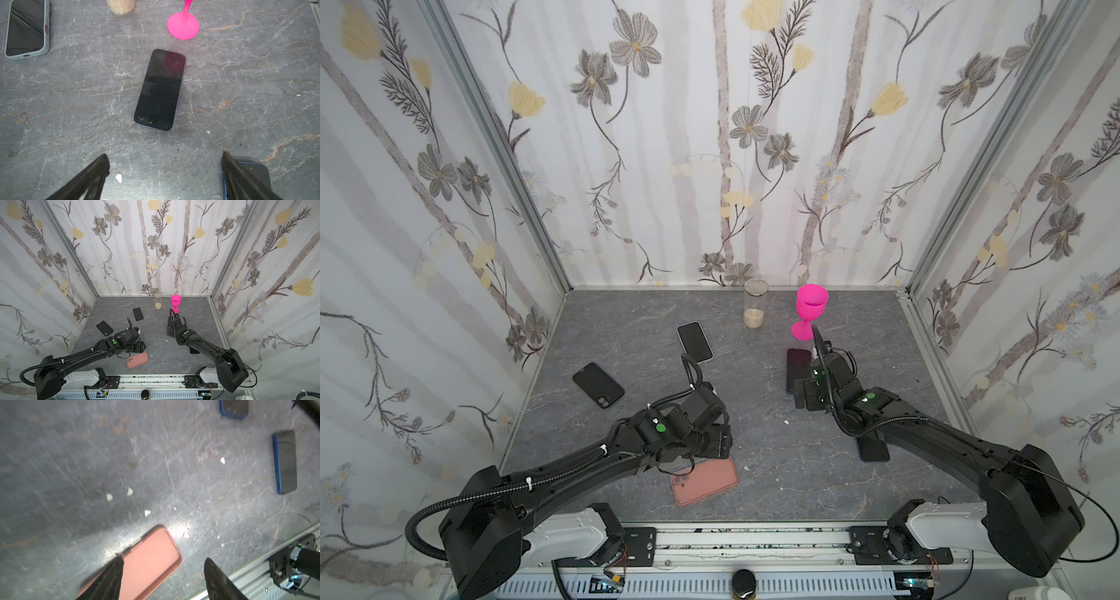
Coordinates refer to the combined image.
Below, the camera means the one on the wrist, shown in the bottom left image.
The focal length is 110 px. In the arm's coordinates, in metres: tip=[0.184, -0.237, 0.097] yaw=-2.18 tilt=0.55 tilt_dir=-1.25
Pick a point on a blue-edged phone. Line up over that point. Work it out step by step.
Blue-edged phone: at (285, 462)
Spot straight below the gripper: (142, 530)
Error right in the image ≈ 0.359 m
Error up in the image ≈ 0.131 m
Image right, in the arm's axes = (cos(yaw), sin(yaw)) = (cos(-2.18), sin(-2.18)) = (-0.572, -0.820)
Image up, in the arm's axes = (-sin(yaw), cos(yaw)) = (0.820, -0.572)
Move = error right × image right + error up × image up = 0.359 × (-0.572, -0.820) + 0.131 × (0.820, -0.572) = (-0.098, -0.369) m
New position = tip + move = (0.184, -0.237) + (-0.098, -0.369) = (0.086, -0.606) m
Length of the move = √((-0.098)² + (-0.369)²) = 0.382 m
Lined up before the move (within 0.02 m)? 0.382 ≥ 0.02, so no
